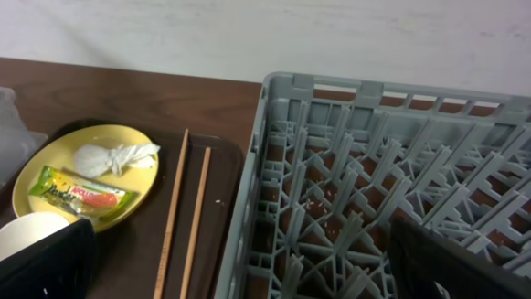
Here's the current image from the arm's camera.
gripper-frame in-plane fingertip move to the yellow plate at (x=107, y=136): Left: 20.1 centimeters; down: 11.9 centimeters
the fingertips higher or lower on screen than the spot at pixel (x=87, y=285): Higher
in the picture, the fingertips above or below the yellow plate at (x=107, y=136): Below
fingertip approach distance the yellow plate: 34.3 centimeters
